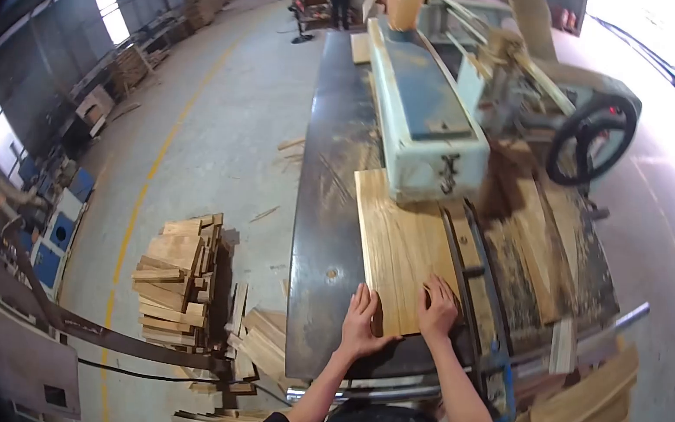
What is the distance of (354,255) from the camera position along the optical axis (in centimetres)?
70.6

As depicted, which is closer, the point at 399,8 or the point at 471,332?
the point at 471,332

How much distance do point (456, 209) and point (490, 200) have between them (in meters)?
0.140

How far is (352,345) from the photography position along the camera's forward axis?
0.516 m

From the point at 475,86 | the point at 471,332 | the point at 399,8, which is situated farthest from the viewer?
the point at 399,8

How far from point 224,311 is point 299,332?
111.5 cm

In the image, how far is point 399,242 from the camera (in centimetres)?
68.9

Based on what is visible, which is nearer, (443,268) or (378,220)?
(443,268)

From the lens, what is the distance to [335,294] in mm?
652

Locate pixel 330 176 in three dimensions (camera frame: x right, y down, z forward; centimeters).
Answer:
(-2.2, -11.2, 86.6)

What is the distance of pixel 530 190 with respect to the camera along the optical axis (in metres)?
0.672

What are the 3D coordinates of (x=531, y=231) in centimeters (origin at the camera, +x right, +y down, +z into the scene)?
(54.5, 6.3, 61.0)

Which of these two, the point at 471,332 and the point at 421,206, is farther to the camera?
the point at 421,206

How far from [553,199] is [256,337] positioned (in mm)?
1522

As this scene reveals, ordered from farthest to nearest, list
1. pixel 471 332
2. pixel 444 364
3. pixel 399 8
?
1. pixel 399 8
2. pixel 471 332
3. pixel 444 364

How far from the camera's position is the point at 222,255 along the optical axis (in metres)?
1.647

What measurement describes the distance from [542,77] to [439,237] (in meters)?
0.474

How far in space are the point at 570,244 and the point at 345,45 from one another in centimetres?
157.6

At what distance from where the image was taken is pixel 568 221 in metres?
0.608

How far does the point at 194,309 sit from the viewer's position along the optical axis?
1.162 metres

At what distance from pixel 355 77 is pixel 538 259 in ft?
3.685

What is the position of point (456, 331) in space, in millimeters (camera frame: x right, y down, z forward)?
(276, 290, 544)

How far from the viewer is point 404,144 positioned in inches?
23.31
